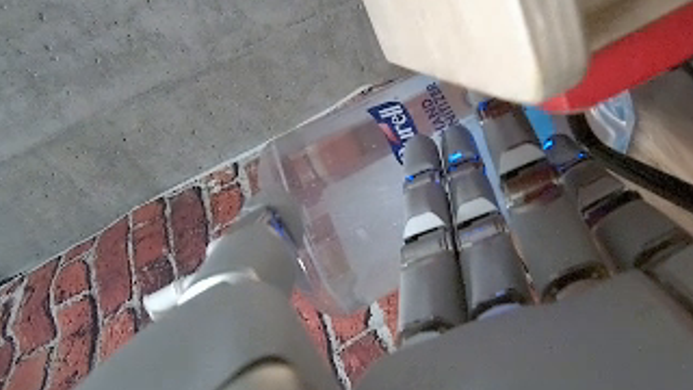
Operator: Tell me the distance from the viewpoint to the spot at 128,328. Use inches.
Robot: 31.8 inches
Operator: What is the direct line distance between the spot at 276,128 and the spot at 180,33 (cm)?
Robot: 22.1 centimeters
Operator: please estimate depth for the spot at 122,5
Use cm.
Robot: 78.2 centimeters
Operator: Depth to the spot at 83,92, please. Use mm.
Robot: 845 millimeters
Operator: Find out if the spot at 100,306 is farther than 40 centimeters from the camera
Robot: yes
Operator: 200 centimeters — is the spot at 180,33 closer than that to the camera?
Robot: yes
